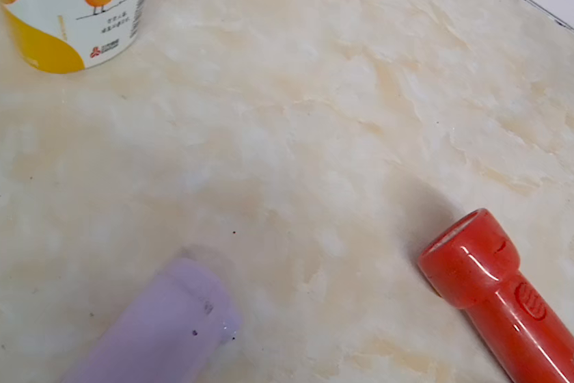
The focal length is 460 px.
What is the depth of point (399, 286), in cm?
25.0
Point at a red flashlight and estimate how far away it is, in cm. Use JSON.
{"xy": [470, 260], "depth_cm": 22.4}
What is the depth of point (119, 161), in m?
0.223
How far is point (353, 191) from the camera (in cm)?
26.5
